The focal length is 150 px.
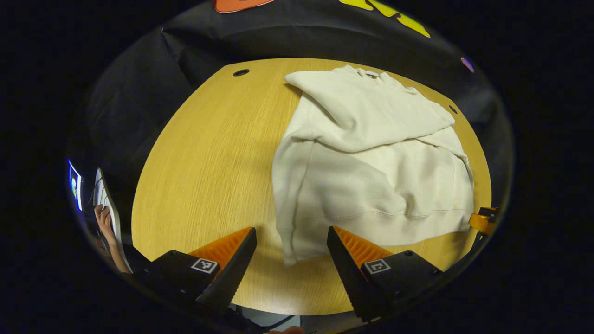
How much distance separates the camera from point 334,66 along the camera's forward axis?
11.99 inches

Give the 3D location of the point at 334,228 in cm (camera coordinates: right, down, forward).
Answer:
(3.7, 6.4, 13.0)

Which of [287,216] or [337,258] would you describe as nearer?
[337,258]

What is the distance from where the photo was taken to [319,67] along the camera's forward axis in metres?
0.302

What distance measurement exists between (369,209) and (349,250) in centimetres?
8.8

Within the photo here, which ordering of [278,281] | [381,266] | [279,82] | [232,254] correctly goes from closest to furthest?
[381,266]
[232,254]
[278,281]
[279,82]

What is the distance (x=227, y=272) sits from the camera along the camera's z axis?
6.3cm

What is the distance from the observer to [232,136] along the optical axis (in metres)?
0.228

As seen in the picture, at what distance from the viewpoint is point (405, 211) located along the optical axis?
155 mm

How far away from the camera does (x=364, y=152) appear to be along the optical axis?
0.196m

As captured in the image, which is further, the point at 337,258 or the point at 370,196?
the point at 370,196

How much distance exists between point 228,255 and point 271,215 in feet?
0.316

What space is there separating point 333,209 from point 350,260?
8.8 centimetres

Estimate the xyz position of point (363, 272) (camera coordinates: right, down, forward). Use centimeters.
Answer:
(4.0, 7.0, 6.1)

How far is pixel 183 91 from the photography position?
0.391 meters

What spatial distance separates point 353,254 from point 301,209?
95 mm

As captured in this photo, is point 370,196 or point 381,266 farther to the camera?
point 370,196

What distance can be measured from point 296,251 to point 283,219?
0.162 feet

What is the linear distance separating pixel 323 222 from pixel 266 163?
118 mm

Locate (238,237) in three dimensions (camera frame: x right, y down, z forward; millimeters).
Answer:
(-50, 68, 111)

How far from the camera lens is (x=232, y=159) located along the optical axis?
211mm

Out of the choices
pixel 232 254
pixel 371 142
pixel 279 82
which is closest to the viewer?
pixel 232 254

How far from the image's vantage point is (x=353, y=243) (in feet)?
0.332
